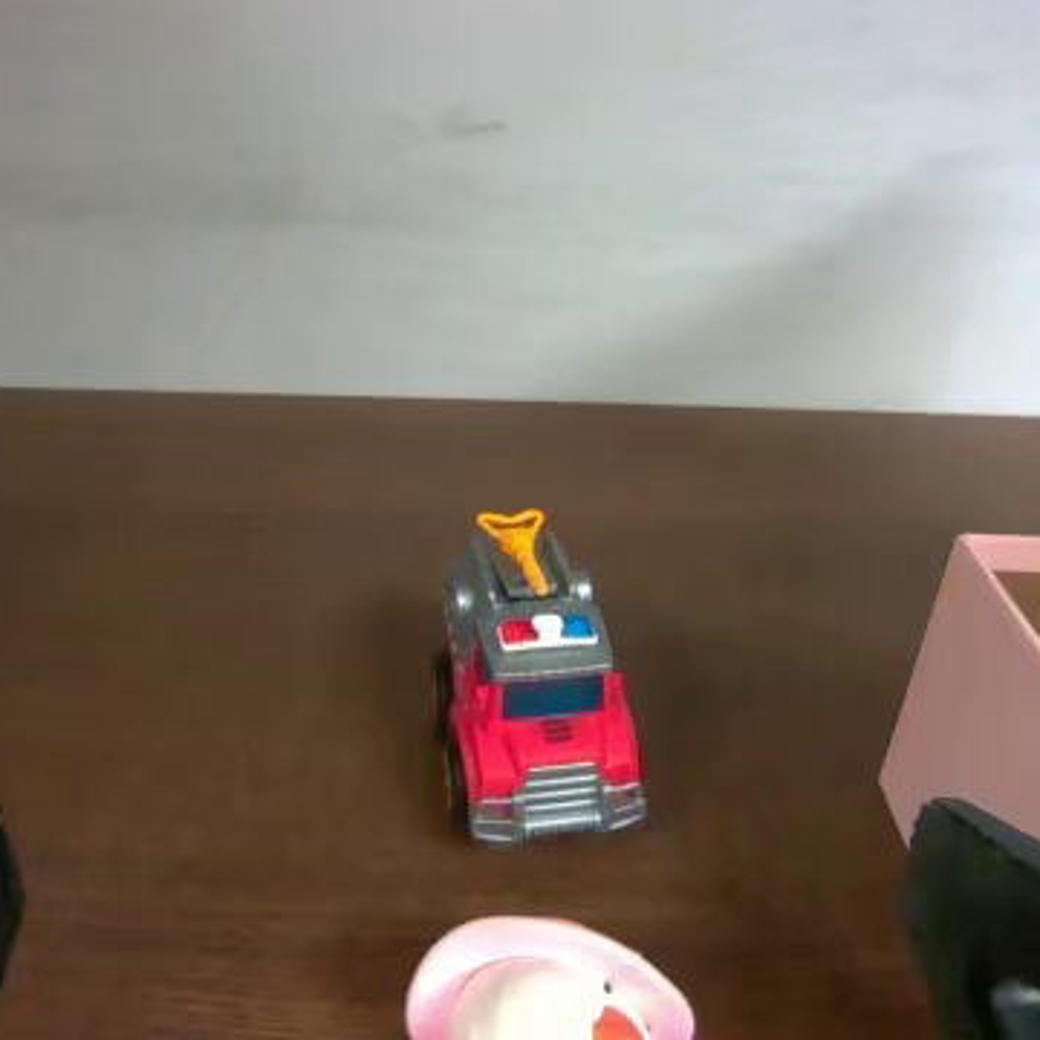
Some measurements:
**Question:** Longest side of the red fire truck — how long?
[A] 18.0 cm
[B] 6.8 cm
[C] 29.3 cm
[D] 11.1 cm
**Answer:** [D] 11.1 cm

